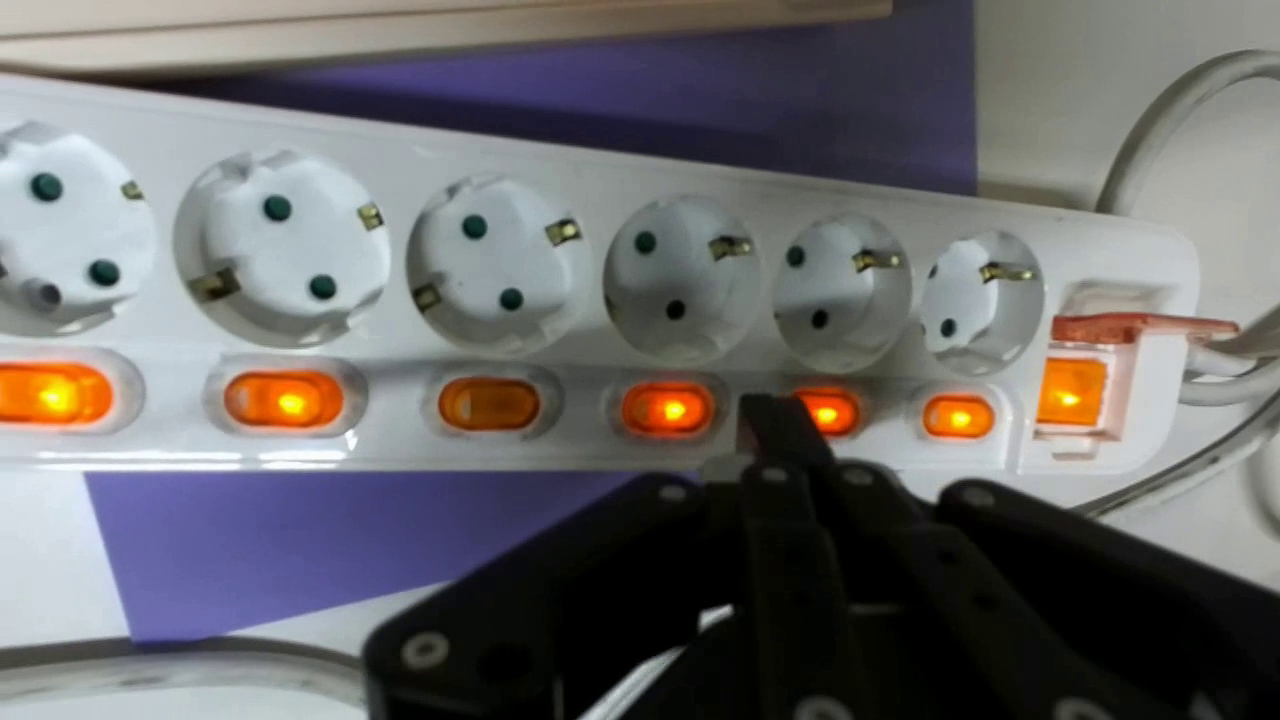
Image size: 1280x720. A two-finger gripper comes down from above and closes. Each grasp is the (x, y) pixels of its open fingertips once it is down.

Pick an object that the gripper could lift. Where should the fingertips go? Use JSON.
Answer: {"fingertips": [[1107, 368], [1130, 264]]}

